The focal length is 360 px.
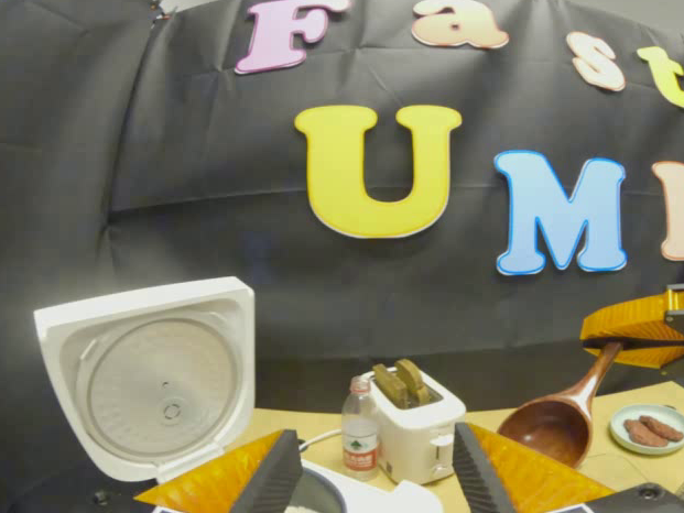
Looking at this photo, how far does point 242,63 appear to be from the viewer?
76.0cm

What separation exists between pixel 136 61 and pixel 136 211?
0.540m

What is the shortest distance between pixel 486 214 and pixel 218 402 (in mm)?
668

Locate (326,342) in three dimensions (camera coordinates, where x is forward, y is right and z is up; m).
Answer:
(0.790, -0.038, -0.226)

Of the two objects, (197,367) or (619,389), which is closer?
(197,367)

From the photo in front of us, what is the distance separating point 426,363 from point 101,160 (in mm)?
998

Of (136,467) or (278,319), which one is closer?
(136,467)

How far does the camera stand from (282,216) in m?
0.768

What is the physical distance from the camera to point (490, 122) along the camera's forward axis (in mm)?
708

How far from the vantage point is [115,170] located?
2.517 ft

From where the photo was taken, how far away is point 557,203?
70.2 cm

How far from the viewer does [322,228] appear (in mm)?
765

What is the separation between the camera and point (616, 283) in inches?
27.29

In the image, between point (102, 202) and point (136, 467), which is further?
point (102, 202)

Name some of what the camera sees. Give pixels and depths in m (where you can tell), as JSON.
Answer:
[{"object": "toaster", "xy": [419, 424], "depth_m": 0.491}, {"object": "spoon", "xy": [553, 417]}]

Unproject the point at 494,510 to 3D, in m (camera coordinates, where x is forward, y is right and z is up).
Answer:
(0.069, 0.042, -0.083)

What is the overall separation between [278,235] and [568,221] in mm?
678

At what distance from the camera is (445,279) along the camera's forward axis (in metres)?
0.754
